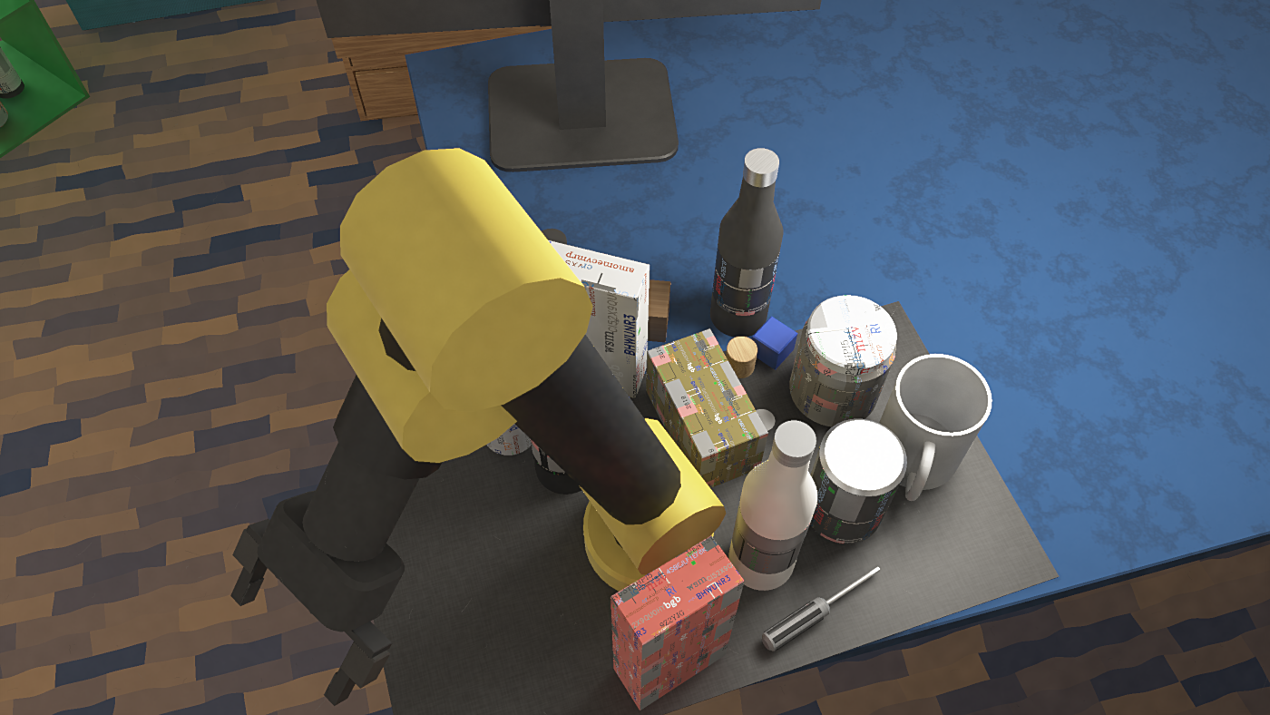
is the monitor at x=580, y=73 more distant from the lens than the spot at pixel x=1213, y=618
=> no
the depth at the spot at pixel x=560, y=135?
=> It's 48.3in away.
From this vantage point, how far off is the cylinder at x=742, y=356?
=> Somewhere near 40.7in.
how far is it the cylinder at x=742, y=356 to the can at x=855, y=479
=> It's about 8.1in.
